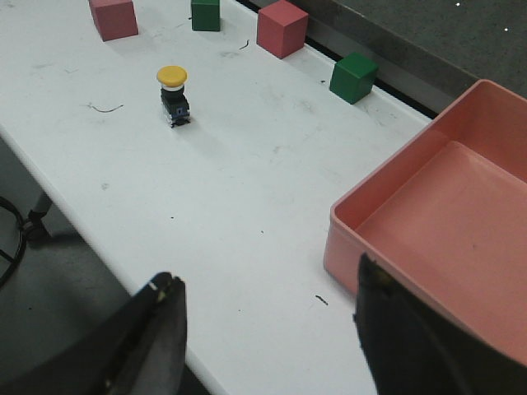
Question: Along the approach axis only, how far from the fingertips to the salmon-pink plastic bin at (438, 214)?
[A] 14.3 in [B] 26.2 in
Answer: A

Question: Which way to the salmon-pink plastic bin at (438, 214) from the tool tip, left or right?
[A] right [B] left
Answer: A

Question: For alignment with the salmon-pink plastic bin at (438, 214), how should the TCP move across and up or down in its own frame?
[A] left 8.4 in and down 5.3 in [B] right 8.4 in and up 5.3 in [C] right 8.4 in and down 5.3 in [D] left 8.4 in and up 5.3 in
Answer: C

